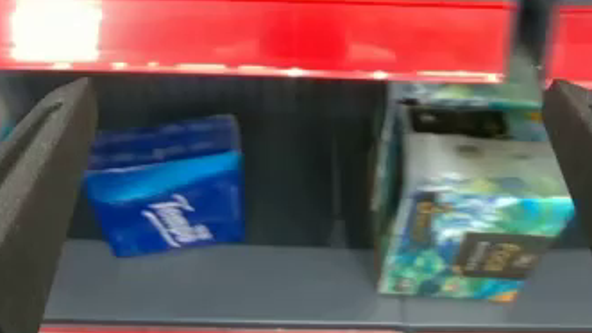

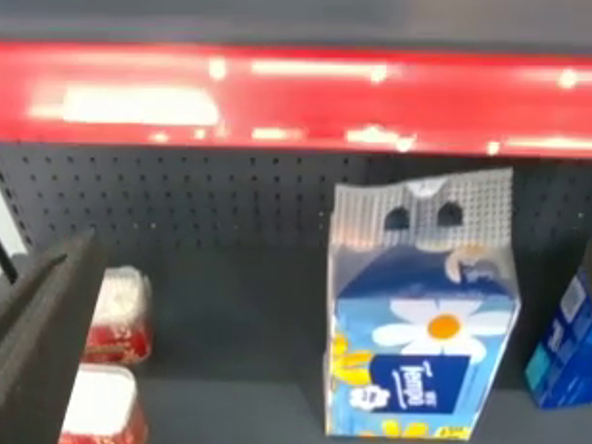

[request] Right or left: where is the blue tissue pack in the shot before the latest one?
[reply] Left.
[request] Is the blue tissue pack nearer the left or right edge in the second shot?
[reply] Right.
